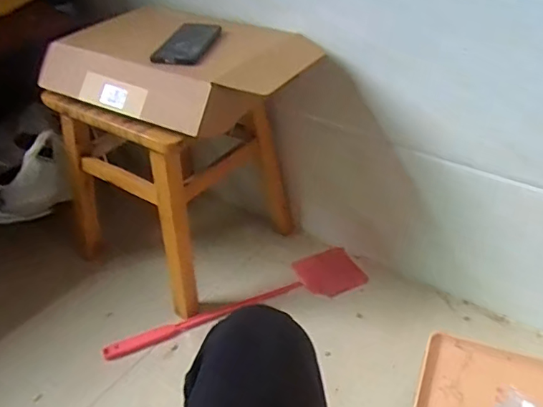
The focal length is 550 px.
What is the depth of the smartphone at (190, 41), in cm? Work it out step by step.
Edge pixels: (150, 60), (221, 27)
Physical span across the line of sight ≈ 13.6 cm
Span in pixels = √((221 - 150)² + (60 - 27)²) = 78 px
Distance from the camera = focal length · physical span / span in pixels = 550 · 13.6 / 78 = 95.9 cm
